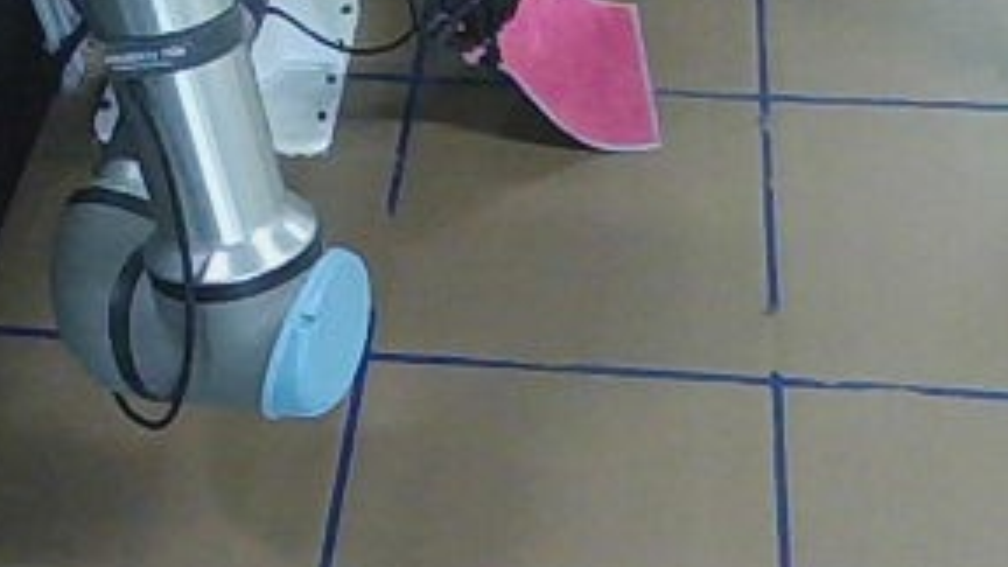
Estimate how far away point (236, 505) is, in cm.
115.3
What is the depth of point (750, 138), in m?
1.42
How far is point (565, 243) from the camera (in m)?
1.34
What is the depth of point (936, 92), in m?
1.47
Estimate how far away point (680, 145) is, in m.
1.42
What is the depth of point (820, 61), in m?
1.50
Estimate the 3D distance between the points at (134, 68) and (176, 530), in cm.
50.8
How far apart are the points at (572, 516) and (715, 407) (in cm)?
17.9
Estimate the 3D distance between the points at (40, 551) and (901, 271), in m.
0.87
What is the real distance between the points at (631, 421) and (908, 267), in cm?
35.0
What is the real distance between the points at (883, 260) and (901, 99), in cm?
25.1
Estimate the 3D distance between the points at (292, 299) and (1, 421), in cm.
51.2
